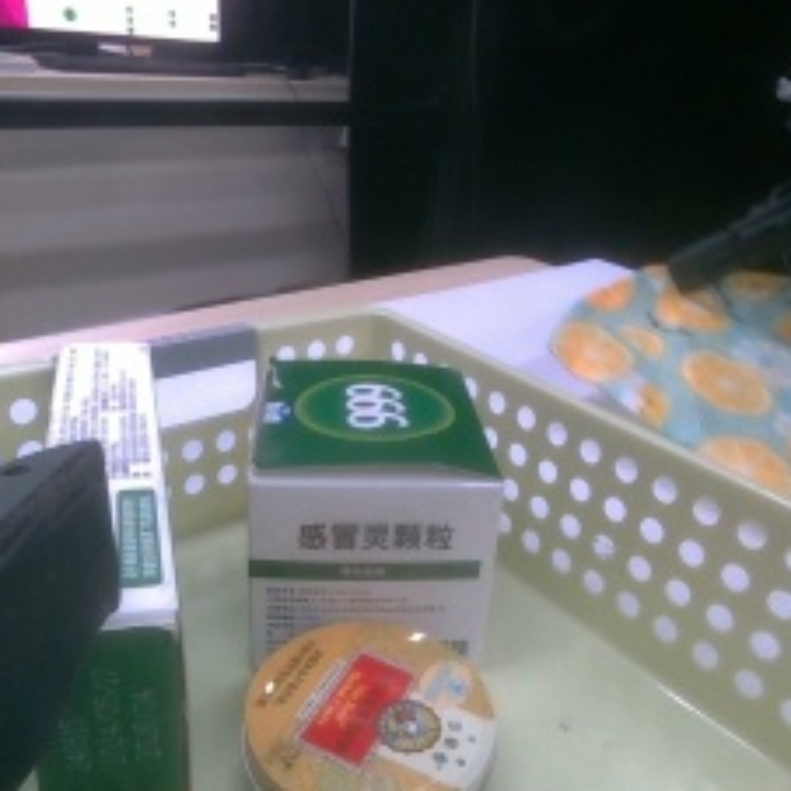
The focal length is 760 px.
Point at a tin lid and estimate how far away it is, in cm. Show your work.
Location: (369, 719)
Opposite edges: (246, 731), (491, 731)
Size in the image = 491 - 246 = 245 px
Actual size ≈ 6.7 cm
Depth = focal length · actual size / size in the image = 760 · 6.7 / 245 = 20.8 cm
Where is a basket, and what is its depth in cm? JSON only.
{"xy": [701, 722], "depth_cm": 24.8}
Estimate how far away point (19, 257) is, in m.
1.451
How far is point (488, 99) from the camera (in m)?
1.419
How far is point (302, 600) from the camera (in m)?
0.237
